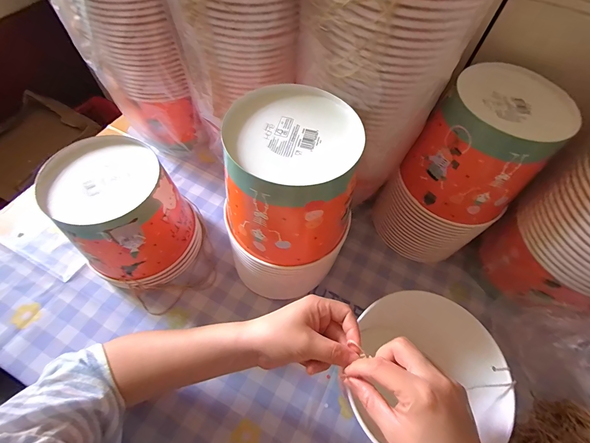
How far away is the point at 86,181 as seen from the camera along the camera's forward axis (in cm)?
34.4

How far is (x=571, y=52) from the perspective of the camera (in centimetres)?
35.6

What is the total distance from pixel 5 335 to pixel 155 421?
9.48 inches

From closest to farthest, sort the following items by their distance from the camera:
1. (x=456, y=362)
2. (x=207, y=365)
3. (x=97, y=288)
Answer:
(x=207, y=365) → (x=456, y=362) → (x=97, y=288)

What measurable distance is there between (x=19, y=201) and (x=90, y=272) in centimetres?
19.8

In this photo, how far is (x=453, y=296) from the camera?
47.2cm

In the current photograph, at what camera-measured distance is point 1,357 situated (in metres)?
0.384

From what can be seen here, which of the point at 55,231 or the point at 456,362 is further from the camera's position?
the point at 55,231

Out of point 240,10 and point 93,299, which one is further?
point 93,299

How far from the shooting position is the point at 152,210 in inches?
13.60

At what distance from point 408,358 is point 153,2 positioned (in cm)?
47.2

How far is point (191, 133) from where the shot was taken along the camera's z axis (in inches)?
22.37

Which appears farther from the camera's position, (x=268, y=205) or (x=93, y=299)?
(x=93, y=299)

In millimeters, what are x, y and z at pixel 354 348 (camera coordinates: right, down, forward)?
(57, 120, 278)

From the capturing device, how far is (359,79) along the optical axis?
279mm

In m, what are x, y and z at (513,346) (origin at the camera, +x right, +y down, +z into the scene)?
(0.301, 0.171, 0.405)

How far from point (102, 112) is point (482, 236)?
1.080 metres

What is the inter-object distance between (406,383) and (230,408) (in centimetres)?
24.8

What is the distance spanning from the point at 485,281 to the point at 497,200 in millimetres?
166

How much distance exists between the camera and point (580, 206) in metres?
0.309

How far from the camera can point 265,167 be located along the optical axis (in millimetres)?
255

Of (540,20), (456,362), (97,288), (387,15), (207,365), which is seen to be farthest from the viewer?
(97,288)

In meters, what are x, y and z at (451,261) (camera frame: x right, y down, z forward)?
(0.267, 0.069, 0.502)
